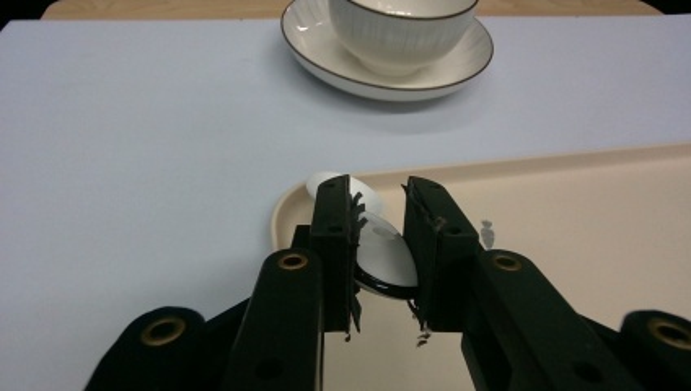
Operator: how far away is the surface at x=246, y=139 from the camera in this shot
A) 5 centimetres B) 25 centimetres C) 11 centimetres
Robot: B)
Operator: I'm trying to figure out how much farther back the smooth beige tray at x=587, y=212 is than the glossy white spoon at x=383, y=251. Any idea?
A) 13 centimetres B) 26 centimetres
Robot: A)
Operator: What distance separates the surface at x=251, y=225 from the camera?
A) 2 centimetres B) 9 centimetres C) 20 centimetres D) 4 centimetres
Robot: C)
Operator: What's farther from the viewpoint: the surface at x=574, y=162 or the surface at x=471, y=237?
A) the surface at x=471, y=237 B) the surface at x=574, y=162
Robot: B)
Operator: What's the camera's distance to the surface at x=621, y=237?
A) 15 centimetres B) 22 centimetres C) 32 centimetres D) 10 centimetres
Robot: B)
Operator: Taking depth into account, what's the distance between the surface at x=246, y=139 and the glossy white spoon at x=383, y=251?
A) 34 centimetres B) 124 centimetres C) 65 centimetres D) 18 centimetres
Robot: D)
